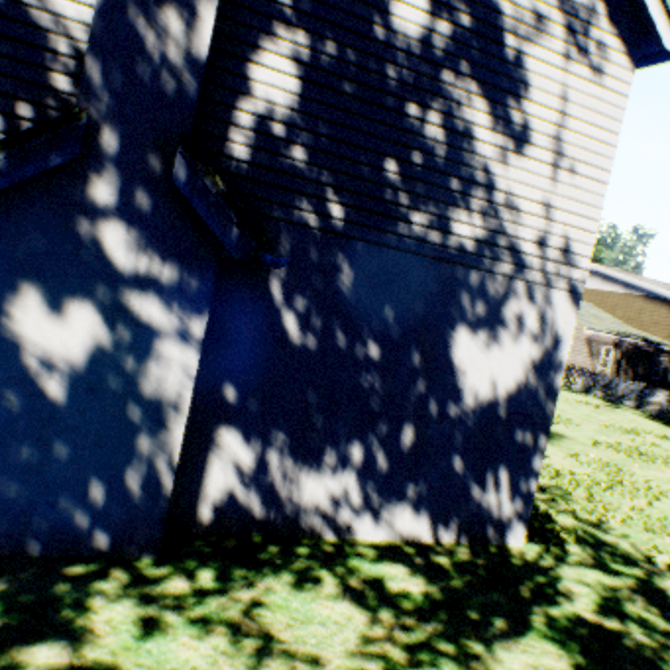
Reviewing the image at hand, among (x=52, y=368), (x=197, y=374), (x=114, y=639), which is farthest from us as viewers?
(x=197, y=374)

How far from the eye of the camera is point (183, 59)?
5.49 m

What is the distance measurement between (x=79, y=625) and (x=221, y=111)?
4.81 m

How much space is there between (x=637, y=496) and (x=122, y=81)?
40.6ft

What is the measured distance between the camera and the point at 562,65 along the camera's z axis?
25.8 feet

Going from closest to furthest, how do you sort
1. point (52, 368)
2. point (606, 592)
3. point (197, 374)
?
point (52, 368)
point (197, 374)
point (606, 592)

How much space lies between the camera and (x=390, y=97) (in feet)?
23.0

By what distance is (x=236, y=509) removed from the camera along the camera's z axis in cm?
710

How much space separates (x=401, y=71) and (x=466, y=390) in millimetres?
3932

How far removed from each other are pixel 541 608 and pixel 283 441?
3332mm

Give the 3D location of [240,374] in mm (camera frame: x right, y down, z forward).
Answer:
(-1043, 414, 6842)

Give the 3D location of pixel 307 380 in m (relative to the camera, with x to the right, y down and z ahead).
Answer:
(-0.33, 0.50, 7.18)

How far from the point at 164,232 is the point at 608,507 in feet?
32.1

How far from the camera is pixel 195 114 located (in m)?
6.19

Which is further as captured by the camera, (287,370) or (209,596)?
(287,370)

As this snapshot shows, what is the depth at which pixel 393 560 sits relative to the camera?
24.4 feet

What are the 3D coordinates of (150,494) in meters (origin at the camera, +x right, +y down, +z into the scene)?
(-1.79, 1.51, 6.05)

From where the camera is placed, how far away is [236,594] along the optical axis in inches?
232

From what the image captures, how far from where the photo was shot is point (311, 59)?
657cm

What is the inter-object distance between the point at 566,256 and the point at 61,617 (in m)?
7.03

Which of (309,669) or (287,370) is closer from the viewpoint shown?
(309,669)

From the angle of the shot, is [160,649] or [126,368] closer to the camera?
[160,649]

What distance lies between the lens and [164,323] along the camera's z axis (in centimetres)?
582
